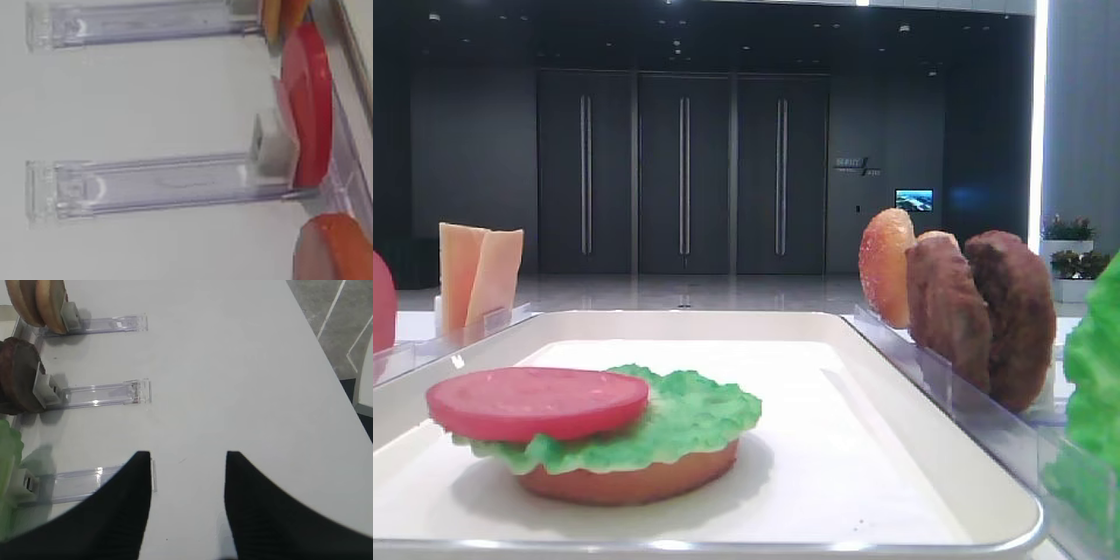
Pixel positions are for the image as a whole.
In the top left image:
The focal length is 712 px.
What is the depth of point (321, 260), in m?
0.274
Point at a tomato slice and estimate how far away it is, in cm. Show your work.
Location: (306, 85)
Opposite edges: (306, 21), (306, 187)
Span in pixels = 187 - 21 = 166 px
Real span ≈ 8.3 cm
Distance = focal length * real span / span in pixels = 712 * 8.3 / 166 = 35.6 cm
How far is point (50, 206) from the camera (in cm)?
39.2
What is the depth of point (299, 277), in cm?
31.0
